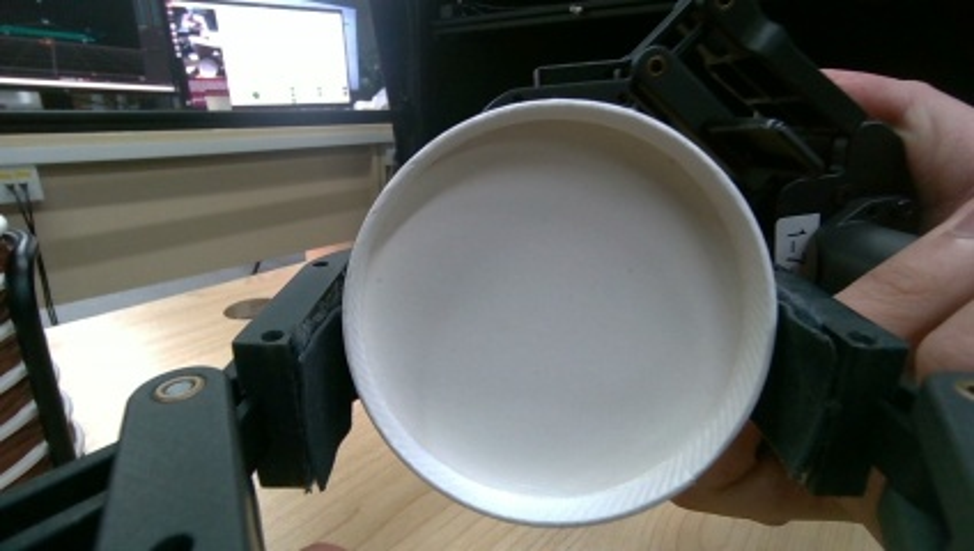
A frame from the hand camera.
- width of the cup at column 559, row 311 in scene (centimetres): 7
